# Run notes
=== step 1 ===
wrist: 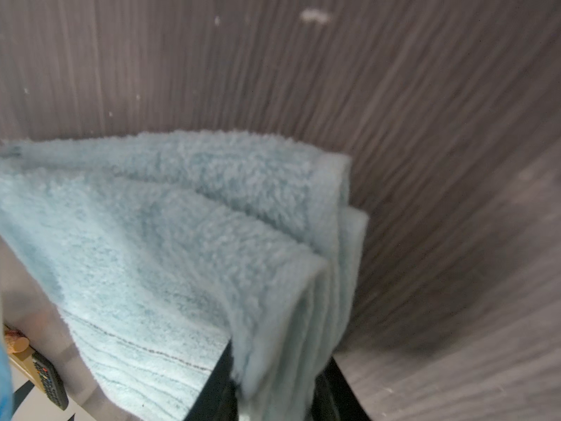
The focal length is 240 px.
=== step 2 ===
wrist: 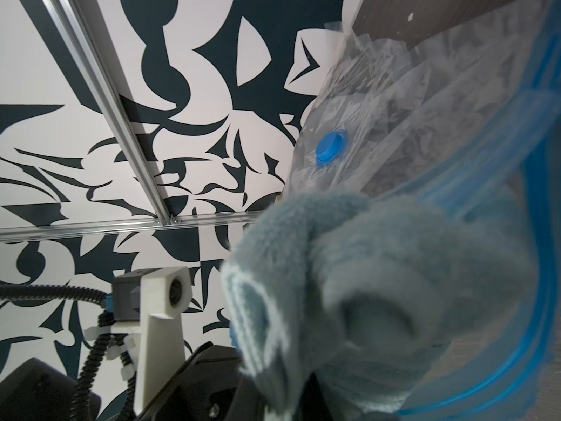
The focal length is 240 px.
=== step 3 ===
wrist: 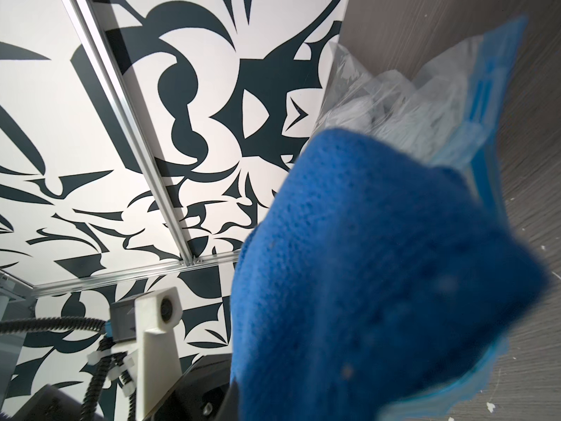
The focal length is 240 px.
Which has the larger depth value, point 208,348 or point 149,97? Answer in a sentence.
The more distant is point 208,348.
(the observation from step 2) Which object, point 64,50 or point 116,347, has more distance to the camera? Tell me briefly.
Probably point 64,50.
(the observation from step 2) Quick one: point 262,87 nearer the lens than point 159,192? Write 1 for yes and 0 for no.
1
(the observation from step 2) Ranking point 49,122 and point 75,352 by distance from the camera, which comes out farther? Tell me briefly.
Looks like point 75,352.
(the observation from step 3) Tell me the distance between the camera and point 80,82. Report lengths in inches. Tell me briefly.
Depth: 16.6 inches.
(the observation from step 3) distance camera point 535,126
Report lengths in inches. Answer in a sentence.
Point 535,126 sits about 7.2 inches away.
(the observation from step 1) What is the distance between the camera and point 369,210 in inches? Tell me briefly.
Roughly 2.4 inches from the viewpoint.
